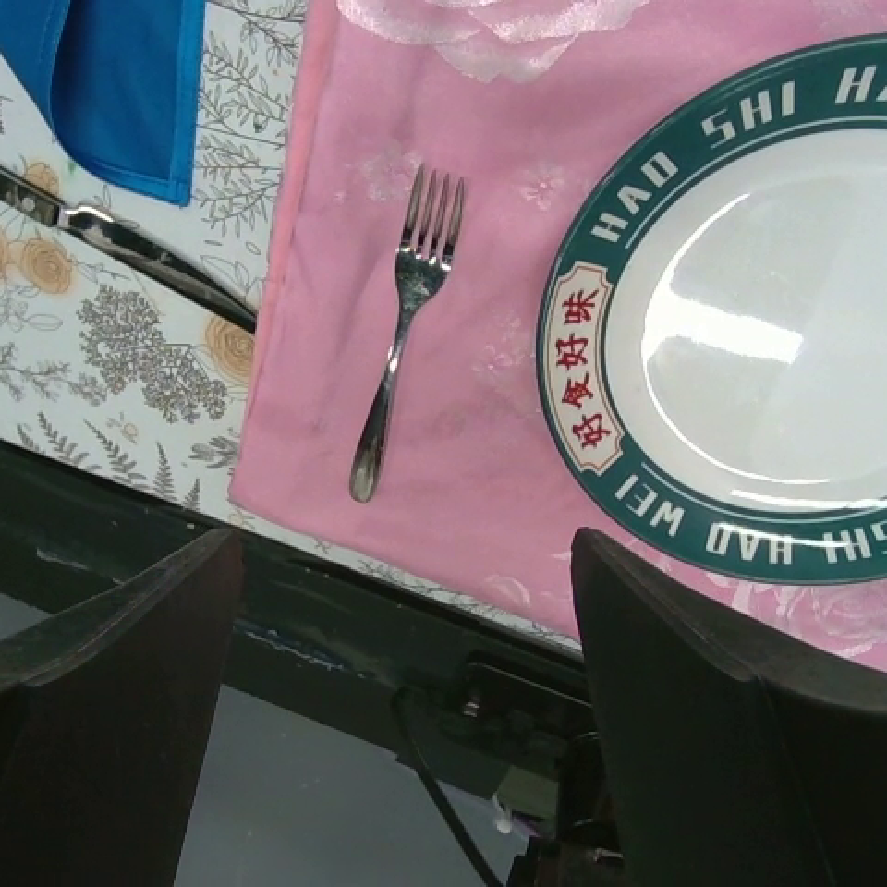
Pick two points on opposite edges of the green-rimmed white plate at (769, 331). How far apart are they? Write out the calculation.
Physical size ≈ 19.7 cm
Edge pixels: (769, 61), (769, 581)
Size in pixels = 581 - 61 = 520 px
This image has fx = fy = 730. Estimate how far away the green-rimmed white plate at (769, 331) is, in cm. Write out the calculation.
Depth = focal length * physical size / size in pixels = 730 * 19.7 / 520 = 27.7 cm
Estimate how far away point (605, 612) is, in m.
0.123
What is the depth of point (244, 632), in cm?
43.6
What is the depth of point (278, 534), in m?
0.392
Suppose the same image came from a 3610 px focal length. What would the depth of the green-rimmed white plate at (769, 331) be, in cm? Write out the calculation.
Depth = focal length * physical size / size in pixels = 3610 * 19.7 / 520 = 136.8 cm
